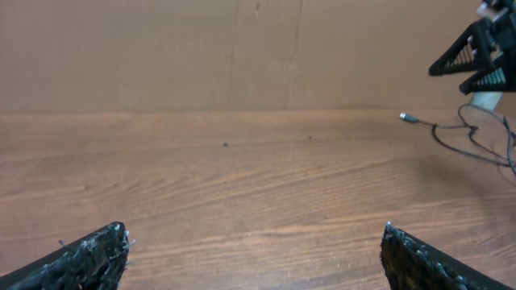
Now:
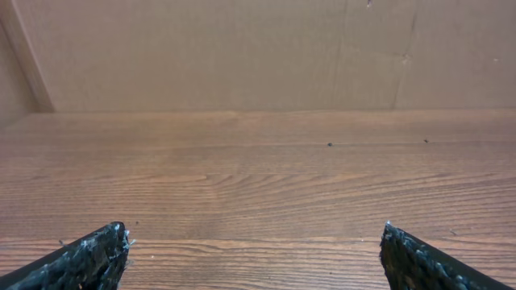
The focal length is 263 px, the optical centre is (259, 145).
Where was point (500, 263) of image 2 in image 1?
[355, 236]
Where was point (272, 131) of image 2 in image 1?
[167, 133]
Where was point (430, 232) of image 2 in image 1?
[308, 218]
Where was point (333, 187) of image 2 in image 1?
[225, 186]
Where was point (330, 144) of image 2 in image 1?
[225, 144]
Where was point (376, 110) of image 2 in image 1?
[270, 111]
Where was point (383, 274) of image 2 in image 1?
[266, 263]
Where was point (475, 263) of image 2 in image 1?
[339, 240]
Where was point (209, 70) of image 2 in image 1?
[91, 66]
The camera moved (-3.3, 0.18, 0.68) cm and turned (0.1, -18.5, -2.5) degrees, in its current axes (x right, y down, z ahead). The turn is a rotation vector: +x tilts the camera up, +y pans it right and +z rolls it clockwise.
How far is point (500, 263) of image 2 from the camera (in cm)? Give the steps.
Same point in image 1: (355, 236)
Lens distortion: small
Without the rotation = (355, 236) rotated by (-0.1, 18.5, 2.5) degrees = (463, 262)
Disparity in x = 463 - 500 = -37 px
Pixels from centre = 463 - 259 = 204 px
Depth = (focal length · move right - pixels from centre · move ahead) / disparity = (263 · (-3.3) - 204 · 0.68) / (-37) = (-867.9 - 138.72) / (-37) = -1006.62 / (-37) = 27.2 cm
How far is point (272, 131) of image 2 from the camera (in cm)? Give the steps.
Same point in image 1: (167, 133)
Lens distortion: small
Without the rotation = (167, 133) rotated by (-0.1, 18.5, 2.5) degrees = (256, 132)
Disparity in x = 256 - 272 = -16 px
Pixels from centre = 256 - 259 = -3 px
Depth = (focal length · move right - pixels from centre · move ahead) / disparity = (263 · (-3.3) - (-3) · 0.68) / (-16) = (-867.9 - (-2.04)) / (-16) = -865.86 / (-16) = 54.1 cm
